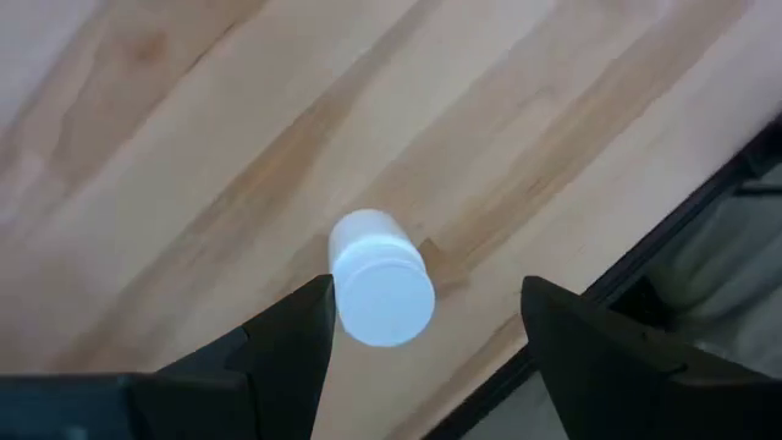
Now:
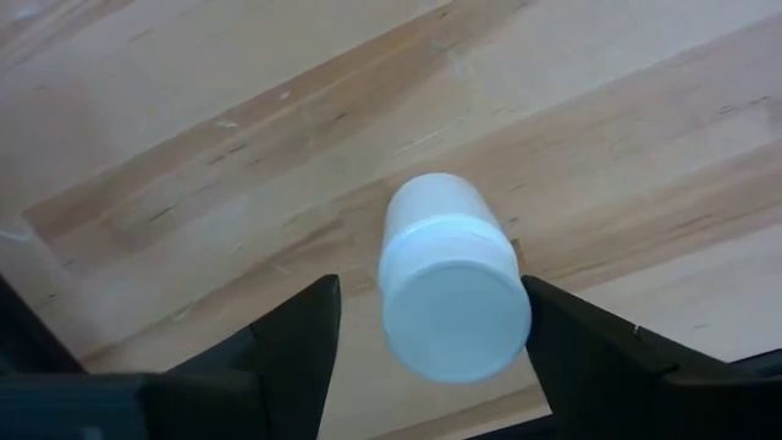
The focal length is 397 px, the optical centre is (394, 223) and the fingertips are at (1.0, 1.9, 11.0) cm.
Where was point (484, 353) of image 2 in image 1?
[407, 322]
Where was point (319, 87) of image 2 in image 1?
[244, 189]
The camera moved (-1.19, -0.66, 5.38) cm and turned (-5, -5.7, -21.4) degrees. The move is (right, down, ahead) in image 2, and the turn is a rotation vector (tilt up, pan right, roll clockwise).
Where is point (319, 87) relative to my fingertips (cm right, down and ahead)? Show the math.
Same point in image 1: (244, 189)
Lens distortion: small
Corrected for the turn = (244, 189) rotated by (5, 5.7, 21.4) degrees = (313, 111)
Disparity in y = 111 - 87 = 24 px
Pixels from centre = 111 - 223 = -112 px
Depth = (focal length * move down - pixels from centre * move ahead) / disparity = (397 * (-0.66) - (-112) * 5.38) / 24 = (-262.02 - (-602.56)) / 24 = 340.54 / 24 = 14.2 cm
Right of the camera = (x - centre x) * depth / focal length = (319 - 394) * 14.2 / 397 = -2.7 cm
Down from the camera = (y - centre y) * depth / focal length = (87 - 223) * 14.2 / 397 = -4.9 cm
From the fingertips = (right, down, depth) - fingertips = (-2.7, -4.9, 14.2) - (1.0, 1.9, 11.0) = (-3.7, -6.8, 3.2) cm
Would closing now pinch that exact spot? no
